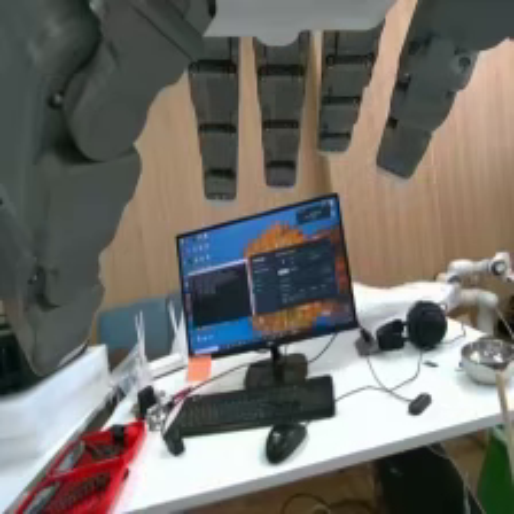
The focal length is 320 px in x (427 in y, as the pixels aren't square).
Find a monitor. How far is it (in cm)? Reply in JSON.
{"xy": [276, 276], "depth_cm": 101.2}
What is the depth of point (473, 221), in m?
2.653
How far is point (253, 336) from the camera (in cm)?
101.3
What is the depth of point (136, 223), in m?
2.708
